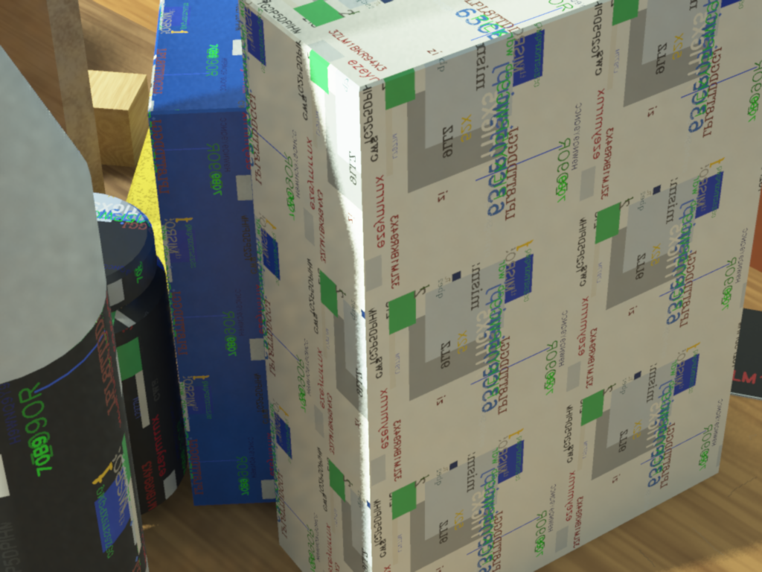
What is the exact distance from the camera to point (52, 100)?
0.680 m

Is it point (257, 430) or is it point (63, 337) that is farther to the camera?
point (257, 430)

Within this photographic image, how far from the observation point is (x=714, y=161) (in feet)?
1.719

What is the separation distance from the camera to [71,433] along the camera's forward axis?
0.468m

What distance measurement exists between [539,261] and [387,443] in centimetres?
7.0

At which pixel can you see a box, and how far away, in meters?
(211, 249), 0.540 meters

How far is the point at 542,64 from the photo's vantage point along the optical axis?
45.8 centimetres

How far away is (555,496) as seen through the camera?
0.571m

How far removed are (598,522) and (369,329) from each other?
0.530 feet

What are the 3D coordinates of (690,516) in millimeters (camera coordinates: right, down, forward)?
(111, 83, 608)

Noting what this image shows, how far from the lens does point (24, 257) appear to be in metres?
0.426

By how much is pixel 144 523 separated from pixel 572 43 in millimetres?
253

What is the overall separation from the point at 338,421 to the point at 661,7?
6.09 inches

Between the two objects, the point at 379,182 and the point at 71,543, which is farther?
the point at 71,543

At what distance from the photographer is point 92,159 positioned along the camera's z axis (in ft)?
2.295

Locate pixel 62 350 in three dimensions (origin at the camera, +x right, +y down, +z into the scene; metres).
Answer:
(-0.085, 0.017, 0.451)

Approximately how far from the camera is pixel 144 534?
0.605 m

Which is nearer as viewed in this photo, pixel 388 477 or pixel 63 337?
pixel 63 337
